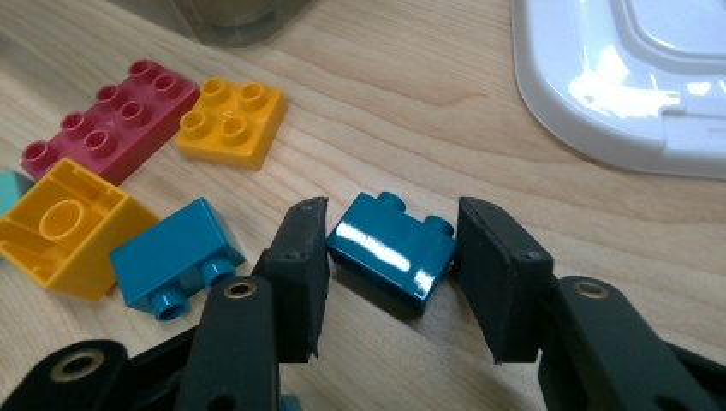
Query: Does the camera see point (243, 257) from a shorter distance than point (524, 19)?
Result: Yes
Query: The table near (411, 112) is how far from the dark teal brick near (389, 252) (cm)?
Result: They're about 7.2 cm apart.
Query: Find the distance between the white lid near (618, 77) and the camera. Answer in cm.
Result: It's about 12.6 cm away.
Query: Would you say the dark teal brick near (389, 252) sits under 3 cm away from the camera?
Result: No
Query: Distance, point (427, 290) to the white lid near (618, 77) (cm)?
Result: That's roughly 10.5 cm.
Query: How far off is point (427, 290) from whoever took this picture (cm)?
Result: It's roughly 8.2 cm from the lens.
